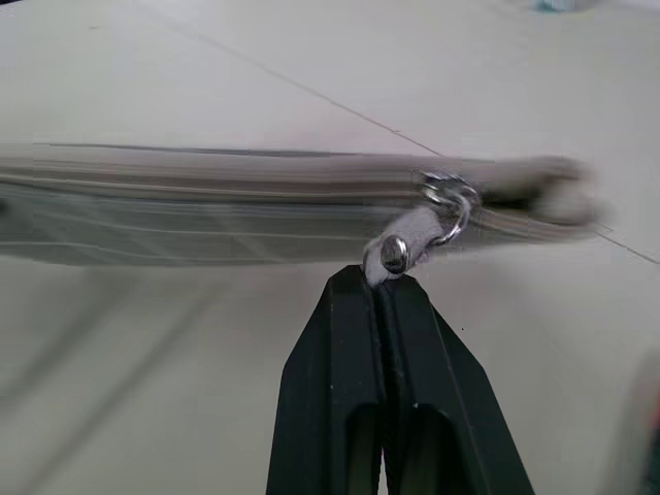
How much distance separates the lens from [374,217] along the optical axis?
0.300ft

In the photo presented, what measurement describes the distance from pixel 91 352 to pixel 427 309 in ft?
0.548

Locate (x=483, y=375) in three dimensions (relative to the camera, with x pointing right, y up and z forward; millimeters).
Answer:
(25, -20, 64)

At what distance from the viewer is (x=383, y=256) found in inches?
3.35

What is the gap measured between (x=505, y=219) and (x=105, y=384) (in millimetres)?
168

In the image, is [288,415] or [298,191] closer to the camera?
[288,415]

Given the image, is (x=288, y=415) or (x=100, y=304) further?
(x=100, y=304)

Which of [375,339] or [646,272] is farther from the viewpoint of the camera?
[646,272]

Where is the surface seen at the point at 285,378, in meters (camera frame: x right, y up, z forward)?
(-0.006, -0.021, 0.065)

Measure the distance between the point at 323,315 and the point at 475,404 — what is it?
2.9 centimetres

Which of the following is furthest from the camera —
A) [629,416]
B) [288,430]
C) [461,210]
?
[629,416]

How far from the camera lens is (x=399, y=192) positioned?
88 mm

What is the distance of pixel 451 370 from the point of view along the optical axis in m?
0.063

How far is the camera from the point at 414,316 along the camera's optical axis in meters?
0.070

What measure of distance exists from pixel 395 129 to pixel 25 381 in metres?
0.261

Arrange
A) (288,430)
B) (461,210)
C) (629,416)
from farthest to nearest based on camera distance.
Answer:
(629,416) > (461,210) > (288,430)

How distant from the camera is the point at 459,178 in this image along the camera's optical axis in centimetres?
8.9

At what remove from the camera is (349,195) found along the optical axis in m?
0.088

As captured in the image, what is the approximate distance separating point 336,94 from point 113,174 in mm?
267

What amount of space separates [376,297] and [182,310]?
0.437 feet

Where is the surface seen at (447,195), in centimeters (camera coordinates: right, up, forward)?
(2.6, 1.1, 8.7)

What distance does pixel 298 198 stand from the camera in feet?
0.291

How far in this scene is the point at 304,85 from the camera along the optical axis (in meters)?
0.343
